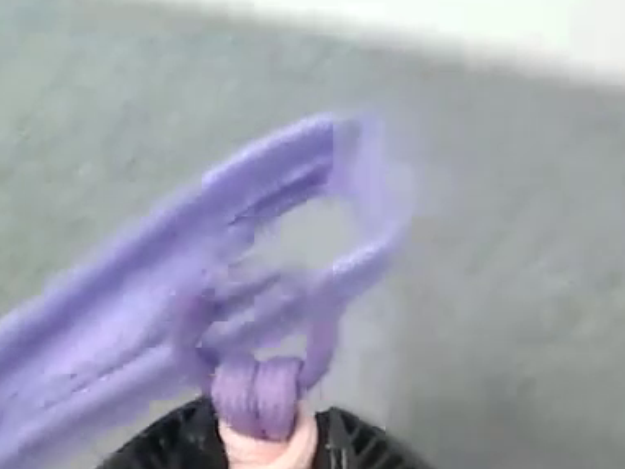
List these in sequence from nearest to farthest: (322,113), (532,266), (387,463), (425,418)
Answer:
(387,463), (425,418), (532,266), (322,113)

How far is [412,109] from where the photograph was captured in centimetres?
43.6

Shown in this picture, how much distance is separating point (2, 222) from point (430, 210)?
0.732 feet

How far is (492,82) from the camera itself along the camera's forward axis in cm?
44.9

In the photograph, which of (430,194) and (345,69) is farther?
(345,69)

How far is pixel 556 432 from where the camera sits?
0.312 m

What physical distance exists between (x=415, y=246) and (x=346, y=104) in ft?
0.359

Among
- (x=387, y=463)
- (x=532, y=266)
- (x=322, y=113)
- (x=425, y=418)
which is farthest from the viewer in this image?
(x=322, y=113)

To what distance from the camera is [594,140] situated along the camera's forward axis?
0.418 meters

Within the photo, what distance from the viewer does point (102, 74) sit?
45.9 centimetres

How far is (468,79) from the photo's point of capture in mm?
451

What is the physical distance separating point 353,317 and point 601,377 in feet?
0.379

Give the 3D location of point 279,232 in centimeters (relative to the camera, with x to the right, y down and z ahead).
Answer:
(-1.7, -0.1, 38.4)

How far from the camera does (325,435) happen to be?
0.393 ft

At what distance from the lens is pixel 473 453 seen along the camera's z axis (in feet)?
1.007

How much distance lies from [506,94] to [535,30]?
0.043 m

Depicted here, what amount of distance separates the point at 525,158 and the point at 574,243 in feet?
0.200

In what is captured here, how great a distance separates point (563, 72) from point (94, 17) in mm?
296

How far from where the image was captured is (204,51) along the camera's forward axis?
18.52 inches

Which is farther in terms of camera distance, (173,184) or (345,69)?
(345,69)

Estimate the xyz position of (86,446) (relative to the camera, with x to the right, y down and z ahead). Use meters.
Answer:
(-0.096, 0.090, 0.309)

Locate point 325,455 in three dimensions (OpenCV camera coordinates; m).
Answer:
(0.002, 0.035, 0.117)

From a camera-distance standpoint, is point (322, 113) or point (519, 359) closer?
point (519, 359)
